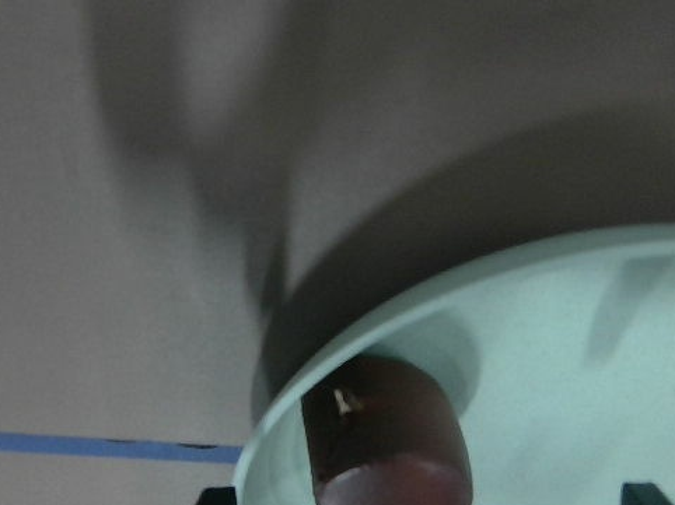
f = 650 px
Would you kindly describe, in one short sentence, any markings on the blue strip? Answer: The blue strip has a couple of small dark marks on it.
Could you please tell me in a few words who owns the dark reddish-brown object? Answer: Can't tell from the photo.
How far away from the viewer does the spot seen at 387,472 sit? No need to be exact. Answer: 14 cm
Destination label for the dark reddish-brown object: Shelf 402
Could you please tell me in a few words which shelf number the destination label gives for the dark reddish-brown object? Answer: Shelf 402
At what distance from the camera does the spot at 186,483 appear? No need to be exact. Answer: 22 cm
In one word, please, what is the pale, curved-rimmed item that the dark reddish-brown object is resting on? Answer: Plate
